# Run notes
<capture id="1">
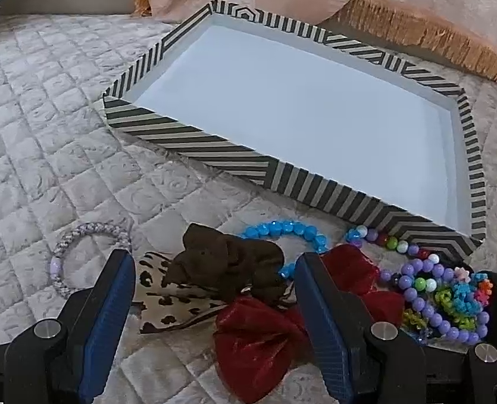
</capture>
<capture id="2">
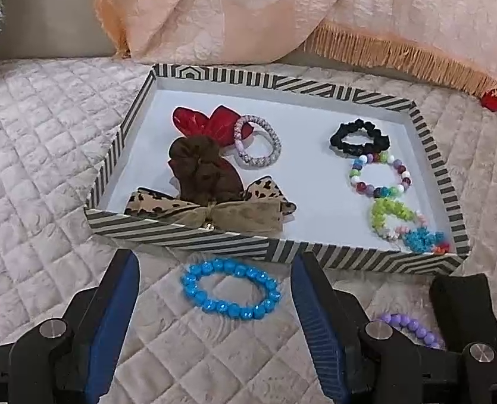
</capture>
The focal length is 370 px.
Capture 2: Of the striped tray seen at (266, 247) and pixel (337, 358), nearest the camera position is pixel (337, 358).
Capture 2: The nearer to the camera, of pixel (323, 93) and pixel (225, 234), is pixel (225, 234).
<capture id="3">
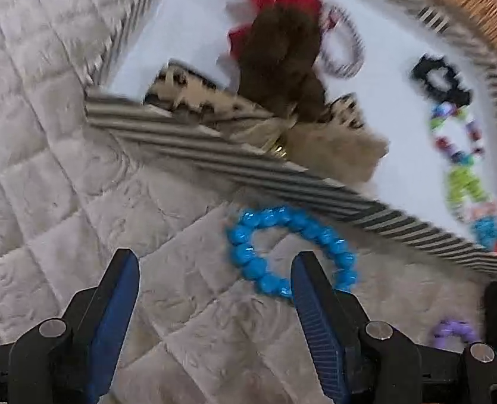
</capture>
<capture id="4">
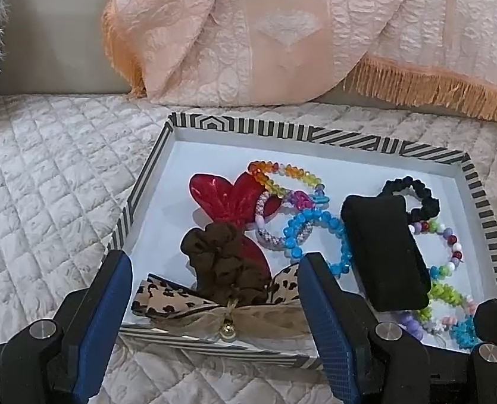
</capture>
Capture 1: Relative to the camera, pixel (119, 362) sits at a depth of 0.19 meters.
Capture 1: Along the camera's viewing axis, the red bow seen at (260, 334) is 0.18 meters out.
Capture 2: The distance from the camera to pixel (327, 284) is 0.10 meters.
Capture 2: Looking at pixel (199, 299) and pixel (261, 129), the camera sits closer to pixel (199, 299).
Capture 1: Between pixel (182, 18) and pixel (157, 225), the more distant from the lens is pixel (182, 18).
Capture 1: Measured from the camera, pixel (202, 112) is 0.33 meters away.
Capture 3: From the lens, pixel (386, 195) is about 0.22 meters away.
